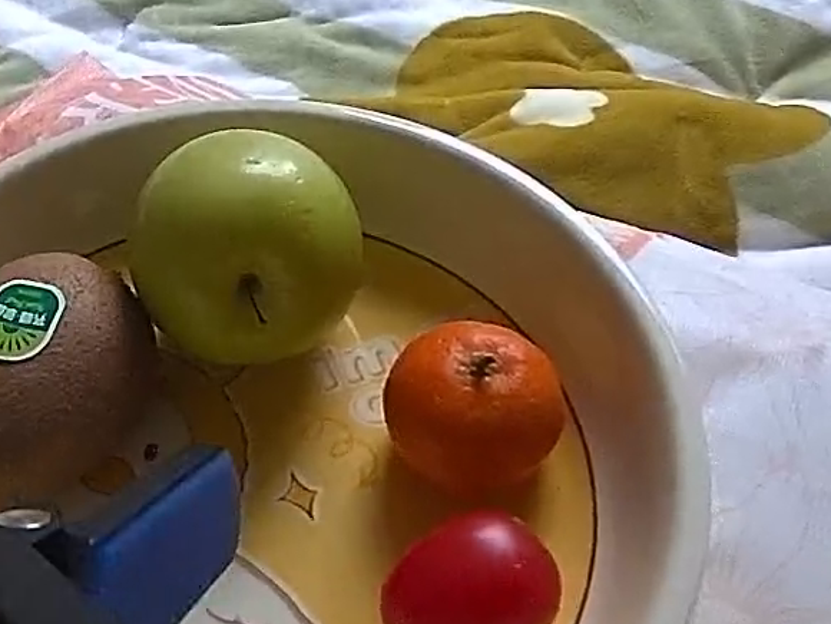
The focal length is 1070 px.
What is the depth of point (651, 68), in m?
0.67
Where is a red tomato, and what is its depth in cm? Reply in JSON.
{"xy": [472, 588], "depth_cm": 19.3}
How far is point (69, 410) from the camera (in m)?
0.20
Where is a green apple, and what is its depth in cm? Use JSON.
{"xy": [248, 238], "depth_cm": 22.3}
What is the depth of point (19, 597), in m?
0.08
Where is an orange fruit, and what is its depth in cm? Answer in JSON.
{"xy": [472, 400], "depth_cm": 21.8}
